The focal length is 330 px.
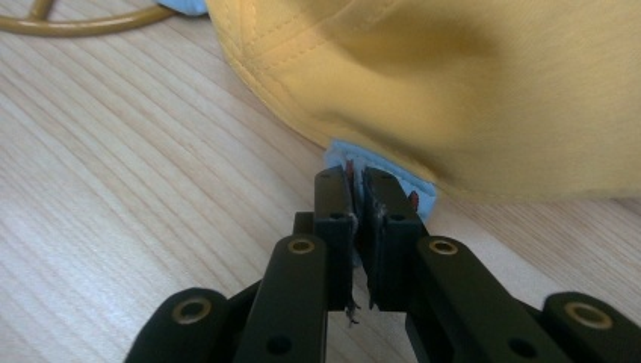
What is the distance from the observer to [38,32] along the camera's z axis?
131 mm

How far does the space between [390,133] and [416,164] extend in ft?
0.054

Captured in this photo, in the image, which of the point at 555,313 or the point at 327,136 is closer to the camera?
the point at 555,313

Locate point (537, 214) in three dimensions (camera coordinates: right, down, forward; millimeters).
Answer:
(86, 13, 129)

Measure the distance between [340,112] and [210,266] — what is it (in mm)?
67

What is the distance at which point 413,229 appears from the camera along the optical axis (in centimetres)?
7.6

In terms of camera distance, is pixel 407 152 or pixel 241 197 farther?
pixel 241 197

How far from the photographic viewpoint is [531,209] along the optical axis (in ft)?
0.423

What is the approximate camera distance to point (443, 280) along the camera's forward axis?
0.202 feet

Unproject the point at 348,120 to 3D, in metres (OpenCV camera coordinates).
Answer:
(0.010, -0.021, 0.112)

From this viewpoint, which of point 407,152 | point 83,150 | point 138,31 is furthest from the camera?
point 138,31

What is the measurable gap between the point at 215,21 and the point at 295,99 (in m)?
0.044

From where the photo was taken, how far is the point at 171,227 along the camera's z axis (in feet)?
0.366

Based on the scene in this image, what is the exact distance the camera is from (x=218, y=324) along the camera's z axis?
0.055 metres

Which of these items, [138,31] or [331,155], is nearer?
[331,155]

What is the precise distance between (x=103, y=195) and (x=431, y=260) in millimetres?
109

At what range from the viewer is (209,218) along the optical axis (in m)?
0.114

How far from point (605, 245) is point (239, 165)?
0.144 metres

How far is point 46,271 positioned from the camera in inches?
4.05

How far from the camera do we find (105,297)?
0.102 meters

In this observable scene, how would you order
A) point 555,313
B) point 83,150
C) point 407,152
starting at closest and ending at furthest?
point 555,313, point 407,152, point 83,150

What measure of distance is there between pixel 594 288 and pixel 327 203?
112 millimetres

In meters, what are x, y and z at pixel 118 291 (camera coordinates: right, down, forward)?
(-0.064, 0.035, 0.103)
